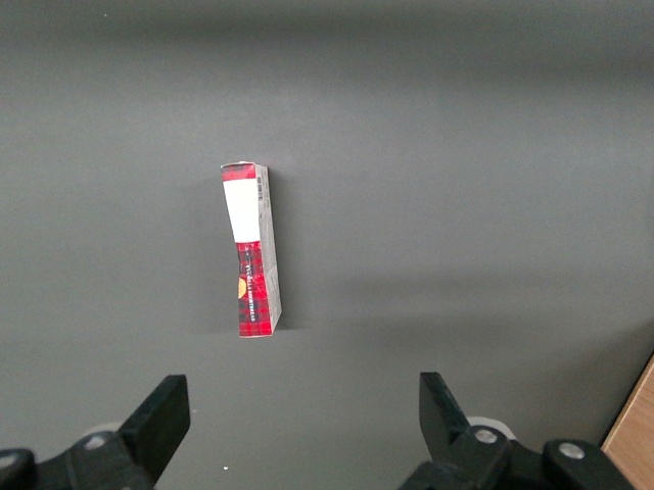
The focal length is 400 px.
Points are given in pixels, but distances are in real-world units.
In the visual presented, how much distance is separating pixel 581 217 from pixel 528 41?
23.8 cm

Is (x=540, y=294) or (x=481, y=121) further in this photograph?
(x=540, y=294)

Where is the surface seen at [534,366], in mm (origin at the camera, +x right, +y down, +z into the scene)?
(297, 169, 571)

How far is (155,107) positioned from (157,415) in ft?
1.571

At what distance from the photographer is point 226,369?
570mm

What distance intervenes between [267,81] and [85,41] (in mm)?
227

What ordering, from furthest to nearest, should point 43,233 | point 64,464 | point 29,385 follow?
point 29,385, point 43,233, point 64,464

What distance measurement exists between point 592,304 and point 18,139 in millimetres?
800

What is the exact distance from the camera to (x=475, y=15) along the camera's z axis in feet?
1.574

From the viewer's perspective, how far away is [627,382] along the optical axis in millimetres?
580

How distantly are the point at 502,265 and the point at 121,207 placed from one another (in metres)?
0.519

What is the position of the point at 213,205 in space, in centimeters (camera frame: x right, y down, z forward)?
(-15.5, -5.9, 52.4)

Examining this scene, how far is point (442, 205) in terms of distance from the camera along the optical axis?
52.5 centimetres

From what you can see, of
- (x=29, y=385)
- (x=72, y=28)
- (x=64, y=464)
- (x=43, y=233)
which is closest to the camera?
(x=64, y=464)

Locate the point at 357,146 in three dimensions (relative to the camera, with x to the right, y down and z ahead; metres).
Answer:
(0.035, -0.134, 0.510)

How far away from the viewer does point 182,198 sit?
522 mm

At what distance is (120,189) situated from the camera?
20.43 inches

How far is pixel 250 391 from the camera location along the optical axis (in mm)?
577

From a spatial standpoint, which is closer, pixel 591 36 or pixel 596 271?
pixel 591 36

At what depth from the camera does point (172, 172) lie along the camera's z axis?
1.690 feet

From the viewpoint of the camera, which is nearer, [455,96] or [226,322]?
[455,96]

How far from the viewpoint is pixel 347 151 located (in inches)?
20.12

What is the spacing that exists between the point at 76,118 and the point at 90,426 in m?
0.461
